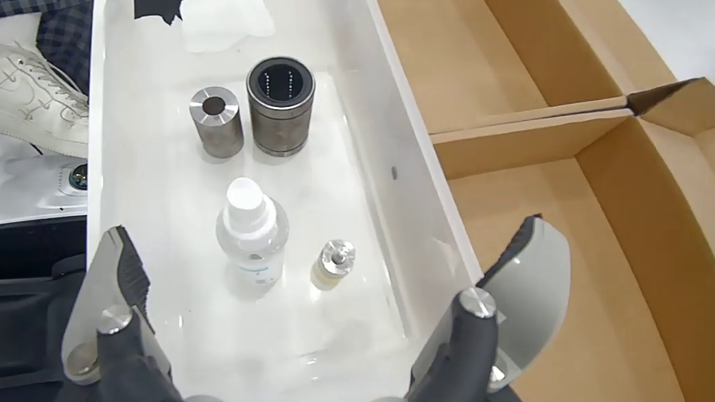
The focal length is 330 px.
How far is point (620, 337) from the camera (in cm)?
25.9
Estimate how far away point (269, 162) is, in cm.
29.9
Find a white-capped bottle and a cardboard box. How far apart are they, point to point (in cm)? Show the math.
White-capped bottle: pixel (253, 225), depth ≈ 15.0 cm
Cardboard box: pixel (646, 383), depth ≈ 24.7 cm
Offset in the image plane ≈ 34.2 cm
Depth offset = 24.7 - 15.0 = 9.7 cm
Distance = sqrt(offset in the image plane^2 + depth offset^2) = sqrt(34.2^2 + 9.7^2) = 35.5 cm
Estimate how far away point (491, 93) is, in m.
0.342
